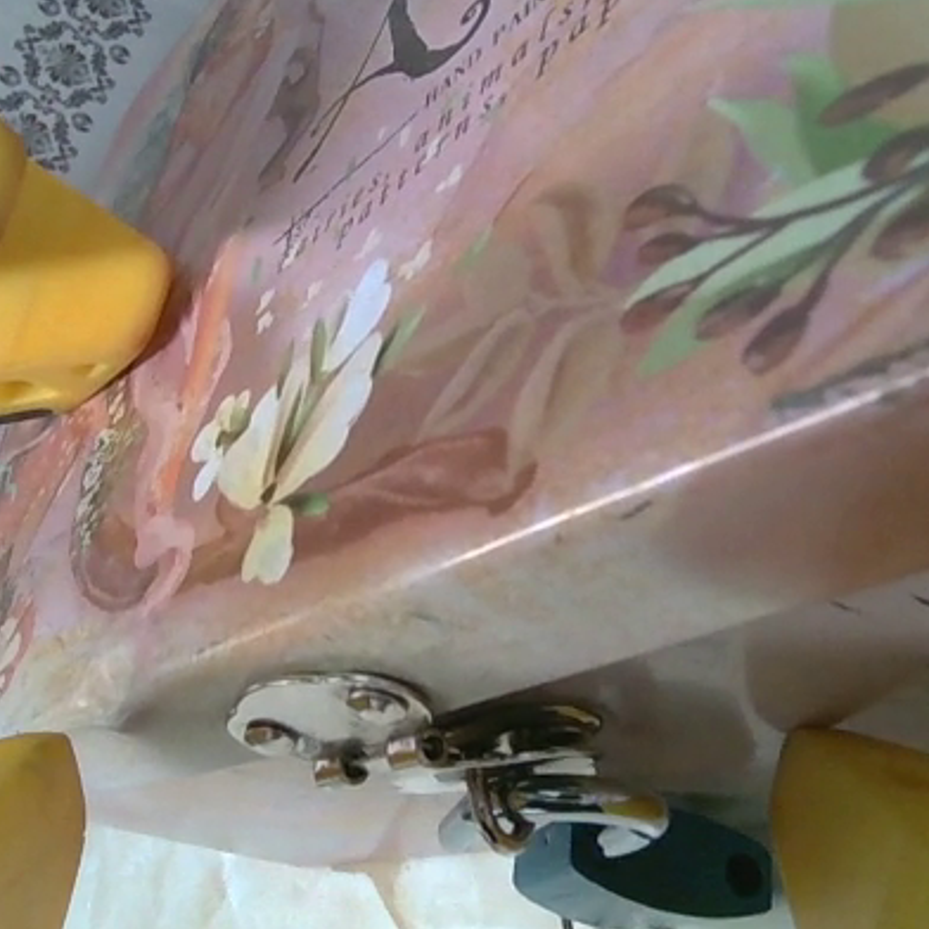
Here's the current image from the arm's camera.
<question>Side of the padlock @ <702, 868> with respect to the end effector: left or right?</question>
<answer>Right.</answer>
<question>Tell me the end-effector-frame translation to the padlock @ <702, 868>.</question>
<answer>0.033 m to the right / 0.024 m down / 0.008 m forward.</answer>
